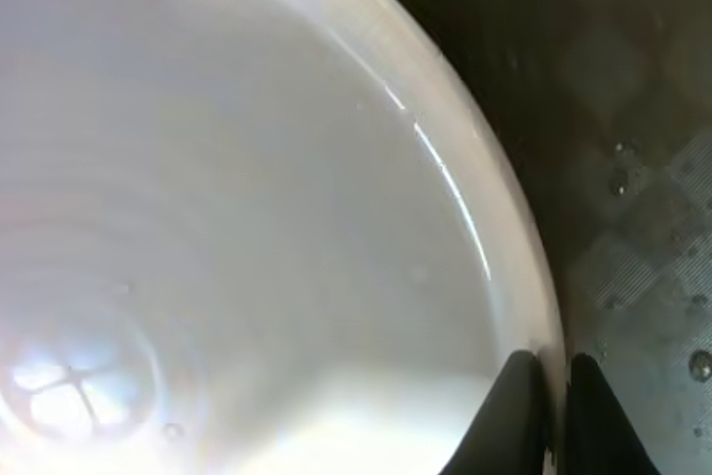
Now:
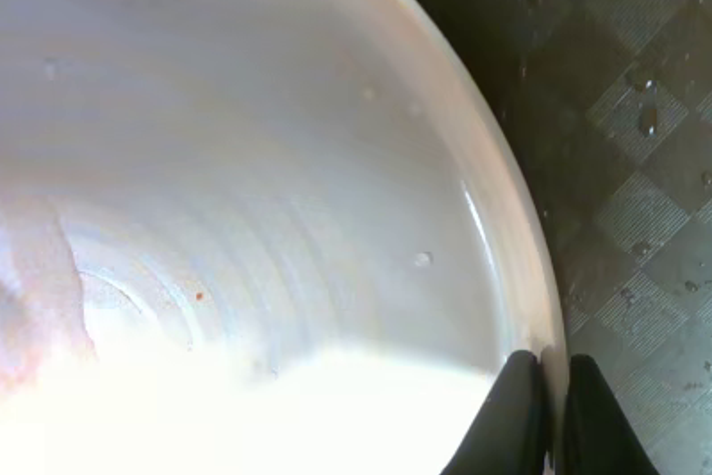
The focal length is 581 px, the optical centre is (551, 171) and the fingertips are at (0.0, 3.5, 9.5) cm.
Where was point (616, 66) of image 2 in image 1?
[587, 131]
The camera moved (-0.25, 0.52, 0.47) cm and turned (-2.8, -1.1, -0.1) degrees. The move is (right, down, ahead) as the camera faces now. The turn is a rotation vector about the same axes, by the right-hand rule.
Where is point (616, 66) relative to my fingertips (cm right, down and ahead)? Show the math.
Same point in image 1: (587, 131)
Lens distortion: small
Without the rotation = (587, 131) rotated by (2.8, 1.1, 0.1) degrees = (598, 102)
Parallax in y = 102 - 66 = 36 px
Pixels from centre = 102 - 171 = -69 px
Depth = (focal length × move down - pixels from centre × move ahead) / parallax = (581 × 0.52 - (-69) × 0.47) / 36 = (302.12 - (-32.43)) / 36 = 334.55 / 36 = 9.3 cm
Right of the camera = (x - centre x) × depth / focal length = (616 - 551) × 9.3 / 581 = 1.0 cm
Down from the camera = (y - centre y) × depth / focal length = (66 - 171) × 9.3 / 581 = -1.7 cm
From the fingertips = (right, down, depth) - fingertips = (1.0, -1.7, 9.3) - (0.0, 3.5, 9.5) = (1.0, -5.2, -0.2) cm
Is that point where the fingertips would close? no
